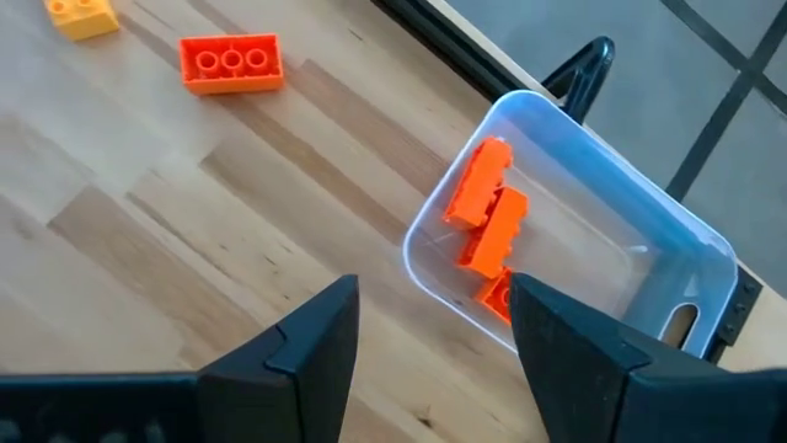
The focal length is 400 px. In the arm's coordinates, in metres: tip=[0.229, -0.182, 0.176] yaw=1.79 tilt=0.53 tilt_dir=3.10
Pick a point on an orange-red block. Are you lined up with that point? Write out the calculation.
Orange-red block: at (230, 63)
Where the gripper would land: (376, 285)
Gap right in the picture ~ -0.106 m
Gap up in the picture ~ 0.151 m
Picture right, in the arm's axes = (cos(yaw), sin(yaw)) = (cos(1.79), sin(1.79)) = (-0.217, 0.976)
Picture up, in the arm's axes = (-sin(yaw), cos(yaw)) = (-0.976, -0.217)
Move = gap right * picture right + gap up * picture up = -0.106 * (-0.217, 0.976) + 0.151 * (-0.976, -0.217) = (-0.124, -0.136) m
New position = tip + move = (0.229, -0.182) + (-0.124, -0.136) = (0.105, -0.318) m
Length of the move = sqrt((-0.124)**2 + (-0.136)**2) = 0.184 m
Lined up (within 0.02 m)? 0.184 >= 0.02, so no
